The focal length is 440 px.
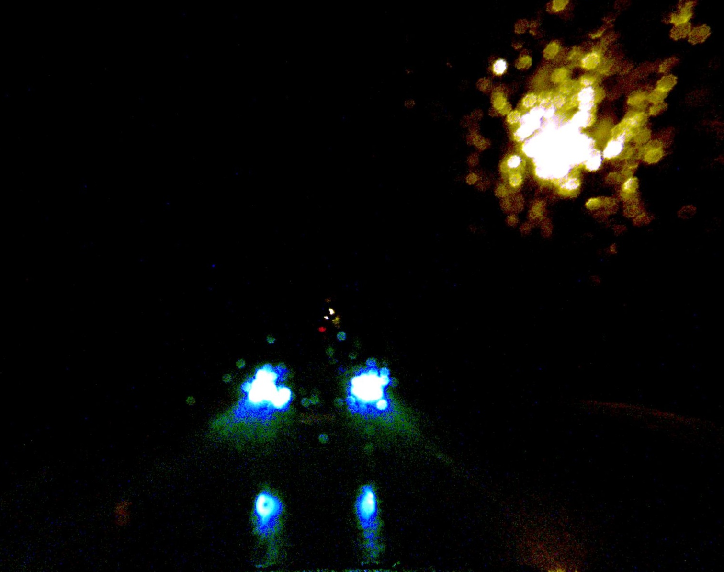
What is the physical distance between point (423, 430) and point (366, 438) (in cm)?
211

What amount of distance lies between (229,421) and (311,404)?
3768 millimetres

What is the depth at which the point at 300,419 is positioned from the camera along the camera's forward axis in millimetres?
5523

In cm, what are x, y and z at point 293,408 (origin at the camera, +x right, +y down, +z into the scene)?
(-88, 158, 547)

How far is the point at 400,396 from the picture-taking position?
38.5 feet

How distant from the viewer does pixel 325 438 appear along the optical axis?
18.3 feet

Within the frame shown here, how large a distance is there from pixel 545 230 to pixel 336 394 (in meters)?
12.8

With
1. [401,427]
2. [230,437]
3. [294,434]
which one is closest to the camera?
[294,434]

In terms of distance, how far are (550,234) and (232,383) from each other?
12247mm

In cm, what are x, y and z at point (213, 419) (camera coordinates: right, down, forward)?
(-301, 271, 838)

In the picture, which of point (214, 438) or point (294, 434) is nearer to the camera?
point (294, 434)

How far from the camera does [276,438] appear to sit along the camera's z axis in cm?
541

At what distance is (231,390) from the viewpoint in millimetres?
13444

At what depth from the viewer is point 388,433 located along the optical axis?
7.32m

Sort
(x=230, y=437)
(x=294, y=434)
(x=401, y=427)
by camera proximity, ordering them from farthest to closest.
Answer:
(x=401, y=427) → (x=230, y=437) → (x=294, y=434)

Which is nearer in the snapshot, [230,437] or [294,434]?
[294,434]

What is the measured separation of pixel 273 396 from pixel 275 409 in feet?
0.73

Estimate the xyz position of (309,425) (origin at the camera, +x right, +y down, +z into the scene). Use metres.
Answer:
(-0.66, 1.79, 5.40)

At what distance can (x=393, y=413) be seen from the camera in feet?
30.0

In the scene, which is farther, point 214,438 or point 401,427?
point 401,427

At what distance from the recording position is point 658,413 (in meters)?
9.24

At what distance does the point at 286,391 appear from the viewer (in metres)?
5.68

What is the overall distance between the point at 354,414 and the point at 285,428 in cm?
96
